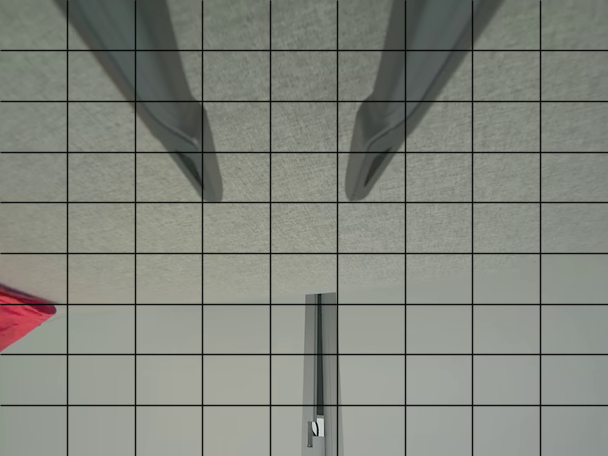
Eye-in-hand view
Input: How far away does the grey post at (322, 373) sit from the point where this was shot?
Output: 57.1 centimetres
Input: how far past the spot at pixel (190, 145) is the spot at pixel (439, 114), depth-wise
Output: 4.4 centimetres
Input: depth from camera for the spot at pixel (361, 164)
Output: 8.8 centimetres
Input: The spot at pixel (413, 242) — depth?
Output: 21.1 centimetres
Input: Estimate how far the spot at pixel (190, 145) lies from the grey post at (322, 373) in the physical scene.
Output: 57.4 centimetres
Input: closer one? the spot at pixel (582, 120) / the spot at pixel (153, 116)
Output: the spot at pixel (153, 116)
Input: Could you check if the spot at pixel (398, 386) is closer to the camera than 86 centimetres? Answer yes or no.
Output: yes
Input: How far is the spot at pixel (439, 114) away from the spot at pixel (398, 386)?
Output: 51.5 centimetres
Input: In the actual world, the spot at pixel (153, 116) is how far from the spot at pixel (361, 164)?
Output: 5.5 centimetres
